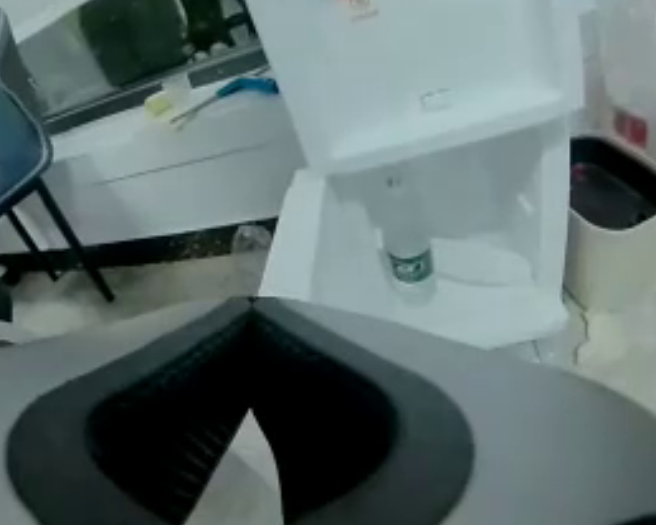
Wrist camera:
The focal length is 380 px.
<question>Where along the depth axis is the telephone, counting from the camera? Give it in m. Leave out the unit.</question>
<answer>no telephone in view</answer>
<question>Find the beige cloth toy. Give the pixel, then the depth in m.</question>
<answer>not in view</answer>
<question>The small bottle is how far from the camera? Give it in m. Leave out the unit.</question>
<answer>0.573</answer>
